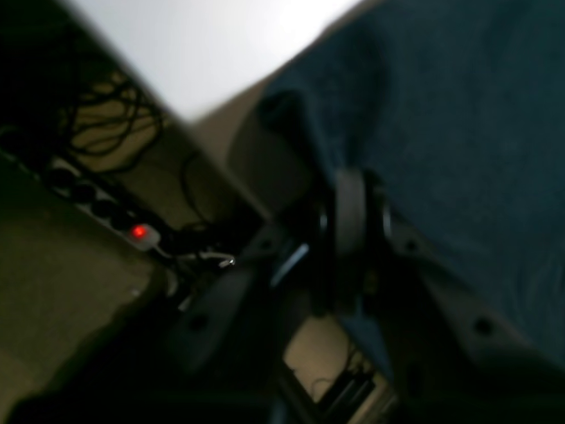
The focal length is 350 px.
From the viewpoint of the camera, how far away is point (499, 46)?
0.14m

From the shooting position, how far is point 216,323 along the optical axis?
0.219 feet

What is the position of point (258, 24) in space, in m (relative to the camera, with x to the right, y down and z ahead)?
(-0.007, -0.058, 0.111)

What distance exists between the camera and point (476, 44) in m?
0.14

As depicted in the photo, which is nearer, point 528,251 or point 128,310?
point 528,251

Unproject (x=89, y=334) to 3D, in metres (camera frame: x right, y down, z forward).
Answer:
(-0.413, 0.267, 0.832)

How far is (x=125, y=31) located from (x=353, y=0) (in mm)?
75

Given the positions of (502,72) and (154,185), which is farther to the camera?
(154,185)

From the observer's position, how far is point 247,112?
0.12 meters

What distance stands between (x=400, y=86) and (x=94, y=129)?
0.72 m

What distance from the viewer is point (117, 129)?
0.74 metres

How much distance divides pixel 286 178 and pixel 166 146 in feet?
2.33

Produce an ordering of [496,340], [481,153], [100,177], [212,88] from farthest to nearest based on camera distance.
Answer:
[100,177] > [481,153] > [212,88] > [496,340]

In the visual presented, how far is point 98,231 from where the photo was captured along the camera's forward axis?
2.601 feet

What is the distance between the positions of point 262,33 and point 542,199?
0.569 feet

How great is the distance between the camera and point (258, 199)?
12.2 centimetres

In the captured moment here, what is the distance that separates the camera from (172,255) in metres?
0.78

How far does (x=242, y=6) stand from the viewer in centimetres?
10.7

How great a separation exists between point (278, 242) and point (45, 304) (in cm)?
85.7

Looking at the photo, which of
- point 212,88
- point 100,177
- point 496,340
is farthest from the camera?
point 100,177

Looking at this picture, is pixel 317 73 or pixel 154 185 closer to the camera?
pixel 317 73

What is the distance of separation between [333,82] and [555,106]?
140 mm

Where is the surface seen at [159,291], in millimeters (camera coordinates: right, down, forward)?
(-281, 187, 872)
